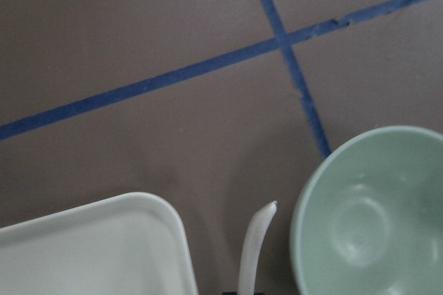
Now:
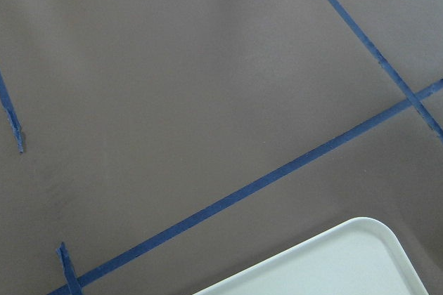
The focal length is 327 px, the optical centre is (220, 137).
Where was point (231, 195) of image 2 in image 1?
out of view
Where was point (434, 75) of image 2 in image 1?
[323, 12]
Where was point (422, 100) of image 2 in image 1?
[294, 45]
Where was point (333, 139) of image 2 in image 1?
[148, 77]
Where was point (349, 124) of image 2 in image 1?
[178, 60]
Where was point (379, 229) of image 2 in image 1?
[168, 213]
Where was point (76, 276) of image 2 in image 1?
out of view
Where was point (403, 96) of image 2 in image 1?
[271, 34]
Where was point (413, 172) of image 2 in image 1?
[249, 142]
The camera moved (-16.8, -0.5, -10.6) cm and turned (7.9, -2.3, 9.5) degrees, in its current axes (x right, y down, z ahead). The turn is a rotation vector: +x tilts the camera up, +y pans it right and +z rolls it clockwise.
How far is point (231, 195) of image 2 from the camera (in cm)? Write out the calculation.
In image 1: out of view, so can't triangulate
Depth by eye ≈ 33.1 cm
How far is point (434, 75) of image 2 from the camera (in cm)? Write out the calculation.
In image 1: (323, 12)
Lens distortion: small
Corrected for the turn = (323, 12) rotated by (-7.9, 2.3, -9.5) degrees = (315, 44)
Disparity in x = 315 − 434 = -119 px
Pixels from centre = 315 − 220 = 95 px
Depth = (focal length × move right − pixels from centre × move ahead) / disparity = (327 × (-16.8) − 95 × (-10.6)) / (-119) = (-5493.6 − (-1007)) / (-119) = -4486.6 / (-119) = 37.7 cm
